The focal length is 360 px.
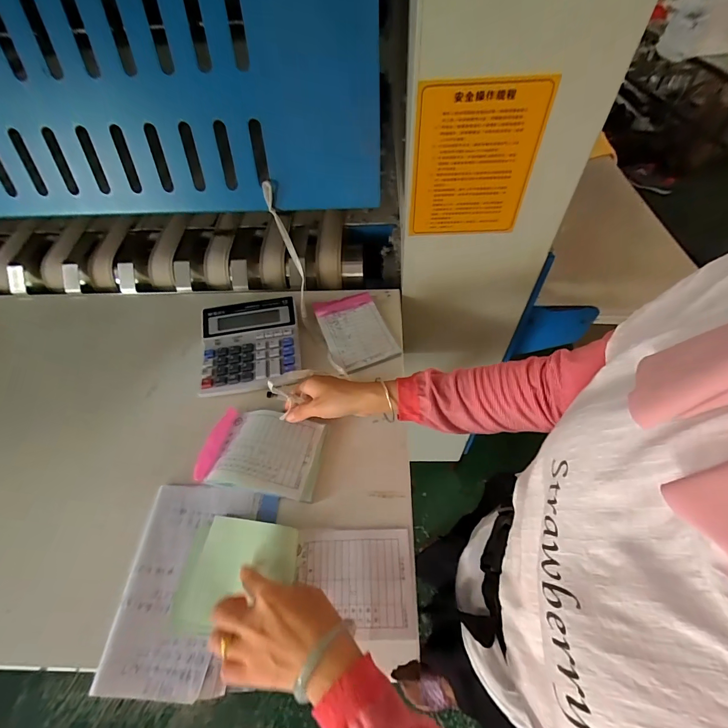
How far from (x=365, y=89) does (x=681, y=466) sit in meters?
0.576

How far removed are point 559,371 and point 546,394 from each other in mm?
27

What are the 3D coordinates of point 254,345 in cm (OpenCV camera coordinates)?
(-17.5, -2.9, 58.0)

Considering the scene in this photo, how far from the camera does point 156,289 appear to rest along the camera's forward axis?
2.331 feet

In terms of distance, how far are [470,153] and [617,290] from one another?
74.7cm

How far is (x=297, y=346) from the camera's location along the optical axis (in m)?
0.581

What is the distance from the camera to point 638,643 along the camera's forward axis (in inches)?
6.51

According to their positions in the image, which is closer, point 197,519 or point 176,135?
point 197,519

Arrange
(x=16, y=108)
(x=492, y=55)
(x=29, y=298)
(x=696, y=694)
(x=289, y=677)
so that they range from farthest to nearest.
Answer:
(x=29, y=298) → (x=16, y=108) → (x=492, y=55) → (x=289, y=677) → (x=696, y=694)

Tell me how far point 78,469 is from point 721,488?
2.267 ft

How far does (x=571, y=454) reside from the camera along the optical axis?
24.1 centimetres

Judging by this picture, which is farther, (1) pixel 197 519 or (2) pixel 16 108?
(2) pixel 16 108

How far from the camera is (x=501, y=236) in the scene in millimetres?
573

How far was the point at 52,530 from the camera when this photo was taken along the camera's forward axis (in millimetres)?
485

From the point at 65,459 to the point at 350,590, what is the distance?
0.458m

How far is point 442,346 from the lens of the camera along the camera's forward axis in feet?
2.585

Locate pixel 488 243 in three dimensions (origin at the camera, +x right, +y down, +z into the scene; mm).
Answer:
(201, -194, 585)

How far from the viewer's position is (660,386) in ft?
0.601

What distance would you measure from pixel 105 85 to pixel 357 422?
0.569 meters

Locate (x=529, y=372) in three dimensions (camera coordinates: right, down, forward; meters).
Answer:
(0.181, 0.009, 0.395)

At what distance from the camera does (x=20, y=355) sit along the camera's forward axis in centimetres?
57.9

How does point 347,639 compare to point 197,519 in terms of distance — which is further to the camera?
point 197,519

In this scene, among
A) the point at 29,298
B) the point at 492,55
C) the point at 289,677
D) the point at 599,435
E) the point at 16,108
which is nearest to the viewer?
the point at 599,435
